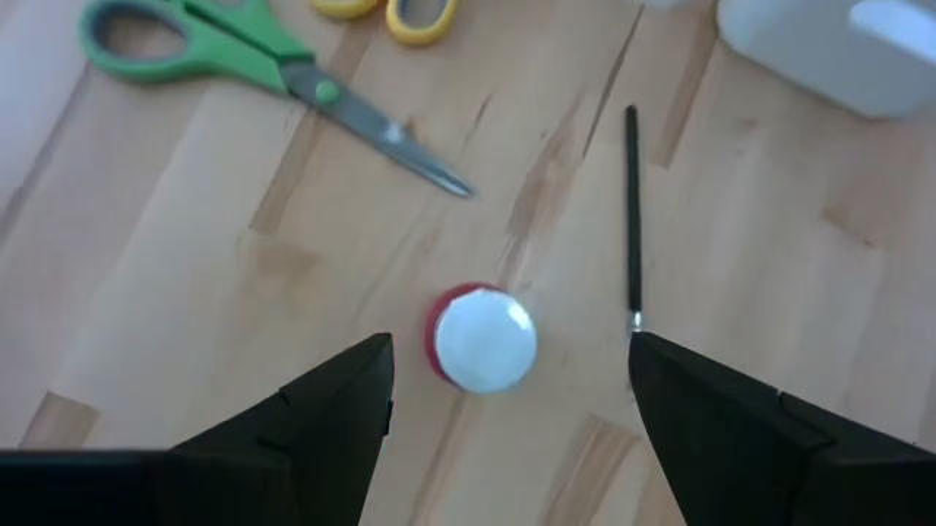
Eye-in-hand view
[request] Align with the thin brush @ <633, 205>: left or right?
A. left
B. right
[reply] B
